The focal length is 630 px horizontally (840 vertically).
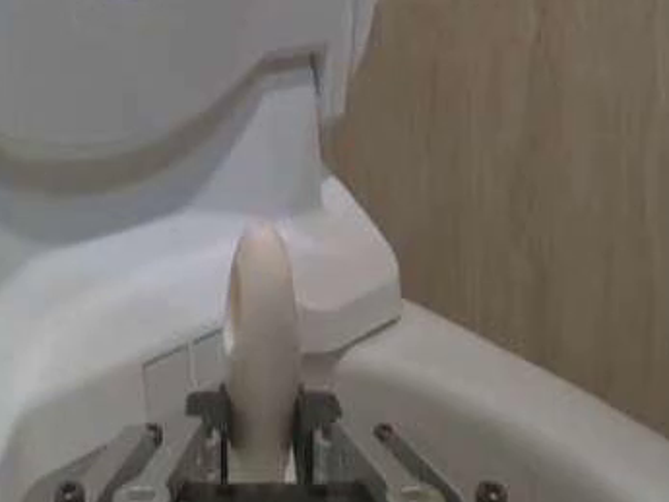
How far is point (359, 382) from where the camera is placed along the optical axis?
0.39 meters

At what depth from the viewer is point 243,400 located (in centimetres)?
18.3

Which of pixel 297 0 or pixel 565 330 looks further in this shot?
pixel 565 330

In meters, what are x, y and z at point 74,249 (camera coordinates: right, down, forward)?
(-0.140, 0.000, 0.319)

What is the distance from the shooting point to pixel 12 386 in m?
0.25

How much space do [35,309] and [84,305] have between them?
0.02m

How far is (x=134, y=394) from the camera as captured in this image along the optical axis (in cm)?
28.9

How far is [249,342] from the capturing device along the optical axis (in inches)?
7.20

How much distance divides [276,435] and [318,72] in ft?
0.86

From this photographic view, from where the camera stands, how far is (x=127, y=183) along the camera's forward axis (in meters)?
0.34

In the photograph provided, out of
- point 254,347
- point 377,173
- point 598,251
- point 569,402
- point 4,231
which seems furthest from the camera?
point 377,173

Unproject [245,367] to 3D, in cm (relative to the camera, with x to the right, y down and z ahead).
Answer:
(-2.7, 2.6, 18.3)

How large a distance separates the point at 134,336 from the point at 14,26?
0.12m

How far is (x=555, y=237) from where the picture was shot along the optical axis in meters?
0.72

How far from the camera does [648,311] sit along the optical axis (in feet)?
2.21

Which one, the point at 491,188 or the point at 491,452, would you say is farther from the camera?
the point at 491,188

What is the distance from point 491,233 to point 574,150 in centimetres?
12.1

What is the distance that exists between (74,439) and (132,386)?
33 millimetres

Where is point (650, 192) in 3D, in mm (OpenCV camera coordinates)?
(295, -43, 653)

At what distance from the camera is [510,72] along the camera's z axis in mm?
728

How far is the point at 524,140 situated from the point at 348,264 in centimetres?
41.2

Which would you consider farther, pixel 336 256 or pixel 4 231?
pixel 336 256

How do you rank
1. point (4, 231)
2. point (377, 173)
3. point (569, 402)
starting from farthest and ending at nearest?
point (377, 173)
point (569, 402)
point (4, 231)
